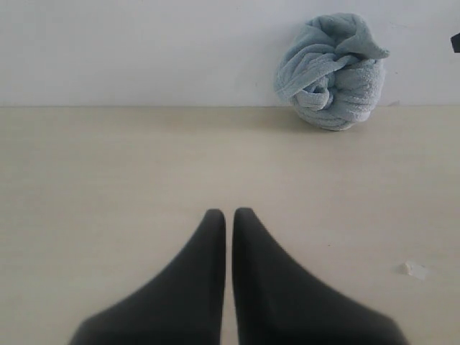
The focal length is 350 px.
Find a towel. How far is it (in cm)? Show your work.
Pixel: (331, 72)
Endpoints: (306, 120), (365, 23)
Apparent span = √((365 - 306)² + (120 - 23)²) = 114 px
Actual span ≈ 17.4 cm
Depth = focal length × actual span / apparent span = 350 × 17.4 / 114 = 53.4 cm
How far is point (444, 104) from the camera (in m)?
0.715
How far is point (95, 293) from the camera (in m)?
0.326
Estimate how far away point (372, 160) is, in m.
0.535
